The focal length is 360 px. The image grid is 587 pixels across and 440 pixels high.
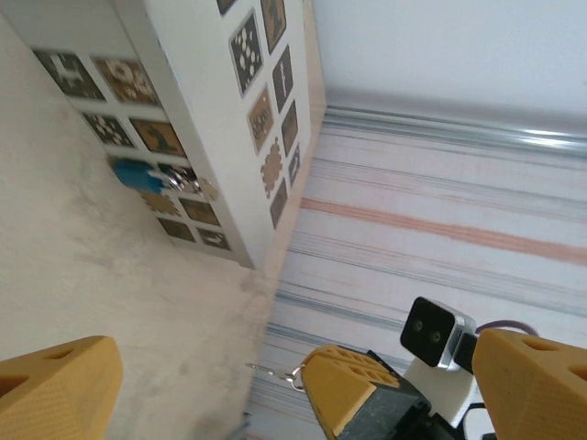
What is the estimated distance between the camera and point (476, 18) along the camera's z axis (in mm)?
634

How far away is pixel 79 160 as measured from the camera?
21.5 centimetres

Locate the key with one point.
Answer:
(267,369)

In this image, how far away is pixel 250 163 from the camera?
0.252 meters

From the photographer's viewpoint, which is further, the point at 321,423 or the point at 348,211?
the point at 348,211

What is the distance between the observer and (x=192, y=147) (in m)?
0.194

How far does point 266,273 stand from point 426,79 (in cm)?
56.7

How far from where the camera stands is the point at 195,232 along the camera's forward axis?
294 mm

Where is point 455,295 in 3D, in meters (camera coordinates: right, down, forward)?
(0.345, 0.162, 0.740)

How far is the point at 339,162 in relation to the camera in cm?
87.9

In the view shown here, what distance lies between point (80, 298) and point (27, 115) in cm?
12.0

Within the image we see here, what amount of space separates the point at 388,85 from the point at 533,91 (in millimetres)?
304

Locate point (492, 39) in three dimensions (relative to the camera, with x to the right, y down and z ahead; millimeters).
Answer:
(381, -335, 665)

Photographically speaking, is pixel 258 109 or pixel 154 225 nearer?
pixel 258 109

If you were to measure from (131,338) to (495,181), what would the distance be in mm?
799

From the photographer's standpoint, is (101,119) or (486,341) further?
(101,119)

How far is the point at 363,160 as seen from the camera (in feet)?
2.850

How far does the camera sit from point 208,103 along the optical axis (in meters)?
0.185
